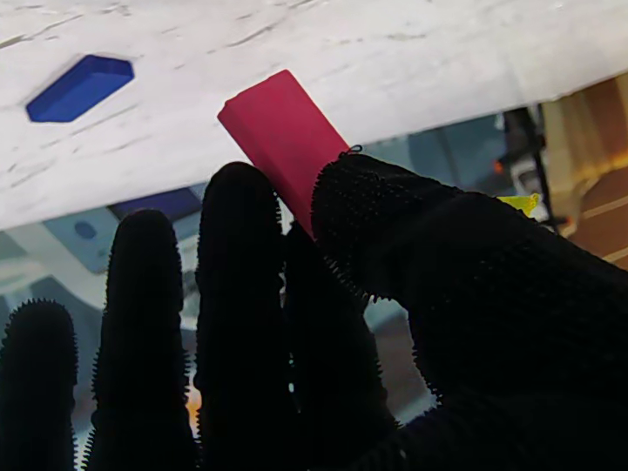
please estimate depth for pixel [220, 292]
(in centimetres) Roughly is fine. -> I'd say 11 centimetres.
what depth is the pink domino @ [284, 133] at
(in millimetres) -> It's roughly 111 millimetres from the lens.
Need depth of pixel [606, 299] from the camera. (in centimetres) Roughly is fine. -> About 6 centimetres.
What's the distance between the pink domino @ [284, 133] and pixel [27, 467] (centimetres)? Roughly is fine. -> Best guess: 10 centimetres.
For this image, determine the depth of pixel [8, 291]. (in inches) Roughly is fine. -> 20 inches from the camera.
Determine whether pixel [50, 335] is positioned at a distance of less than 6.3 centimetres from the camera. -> no
